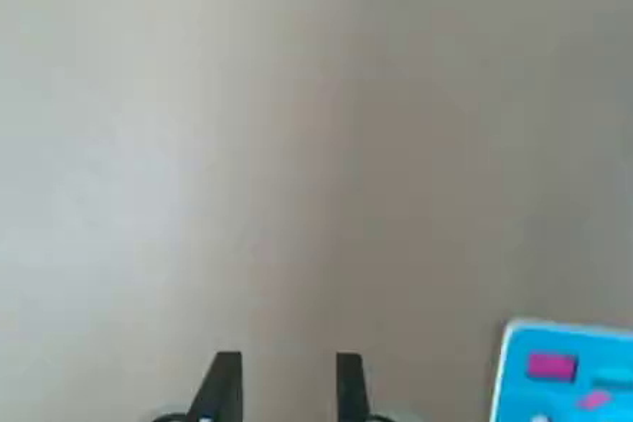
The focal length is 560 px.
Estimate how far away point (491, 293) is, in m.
0.282
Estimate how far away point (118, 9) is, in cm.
27.5
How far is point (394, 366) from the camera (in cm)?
29.0
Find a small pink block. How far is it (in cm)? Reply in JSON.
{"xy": [551, 366], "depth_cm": 28.0}
